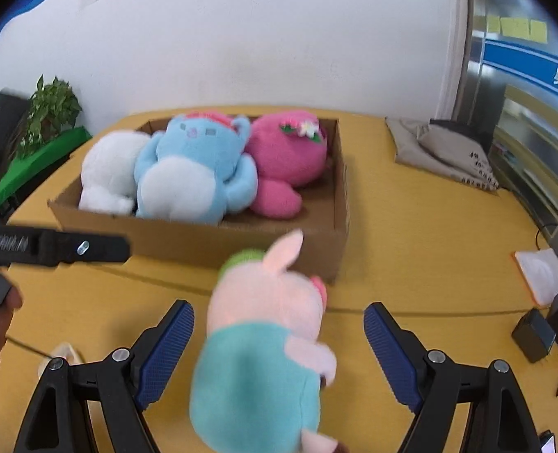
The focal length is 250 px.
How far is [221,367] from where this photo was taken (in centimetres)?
14.0

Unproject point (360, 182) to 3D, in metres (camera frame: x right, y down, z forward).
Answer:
(0.157, -0.085, 0.465)

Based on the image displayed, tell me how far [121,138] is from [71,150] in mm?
1076

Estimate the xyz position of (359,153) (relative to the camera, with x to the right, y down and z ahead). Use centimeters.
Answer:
(19.2, -17.4, 56.6)

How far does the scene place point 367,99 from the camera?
0.798 meters

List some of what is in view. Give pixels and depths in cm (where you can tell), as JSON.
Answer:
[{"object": "potted plant", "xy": [52, 114]}, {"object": "folded grey bag", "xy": [440, 146], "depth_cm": 51.6}, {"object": "pig plush", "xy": [263, 342], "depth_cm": 15.0}]

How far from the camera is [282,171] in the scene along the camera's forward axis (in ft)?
1.201

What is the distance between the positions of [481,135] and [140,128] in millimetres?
1045

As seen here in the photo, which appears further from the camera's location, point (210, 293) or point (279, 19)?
point (279, 19)

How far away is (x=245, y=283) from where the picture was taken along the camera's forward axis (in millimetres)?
199

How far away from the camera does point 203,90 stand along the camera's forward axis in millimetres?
854

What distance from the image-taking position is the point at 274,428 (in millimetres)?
116

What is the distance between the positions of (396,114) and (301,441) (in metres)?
0.992

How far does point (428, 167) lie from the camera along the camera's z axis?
1.685 ft

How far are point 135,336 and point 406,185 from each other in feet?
1.722

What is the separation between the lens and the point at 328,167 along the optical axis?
48.8 cm

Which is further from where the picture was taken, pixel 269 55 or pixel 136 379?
pixel 269 55

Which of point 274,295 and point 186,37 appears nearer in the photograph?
point 274,295
